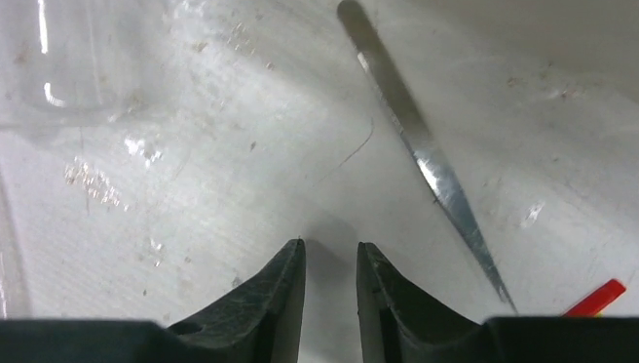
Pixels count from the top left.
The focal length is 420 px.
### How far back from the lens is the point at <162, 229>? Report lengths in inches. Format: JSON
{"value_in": 6.2}

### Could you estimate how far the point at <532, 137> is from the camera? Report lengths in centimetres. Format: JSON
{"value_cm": 14.7}

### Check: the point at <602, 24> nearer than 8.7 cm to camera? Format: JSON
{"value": false}

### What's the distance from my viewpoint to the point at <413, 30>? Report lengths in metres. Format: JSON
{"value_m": 0.144}

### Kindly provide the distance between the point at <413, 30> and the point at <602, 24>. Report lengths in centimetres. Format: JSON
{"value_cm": 6.4}

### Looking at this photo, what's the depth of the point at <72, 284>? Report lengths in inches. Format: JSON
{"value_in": 6.4}

